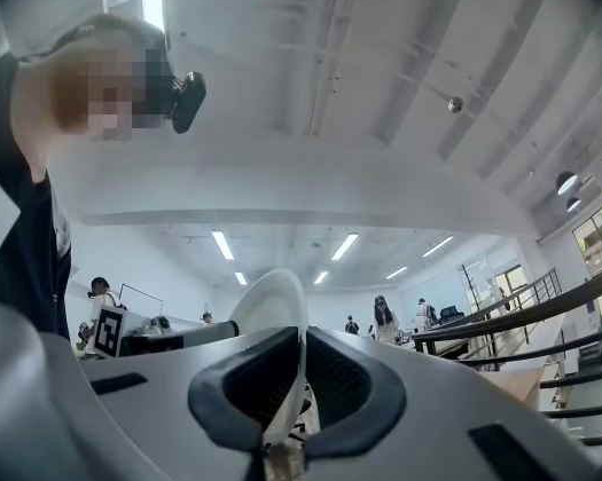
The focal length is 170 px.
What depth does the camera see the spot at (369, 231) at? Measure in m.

5.024 m

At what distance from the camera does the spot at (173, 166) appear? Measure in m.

1.687 m

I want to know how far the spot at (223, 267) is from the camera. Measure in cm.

571.0 cm

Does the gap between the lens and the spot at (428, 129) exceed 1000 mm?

yes

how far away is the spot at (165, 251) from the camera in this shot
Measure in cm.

379.6 cm

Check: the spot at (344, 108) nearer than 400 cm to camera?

yes

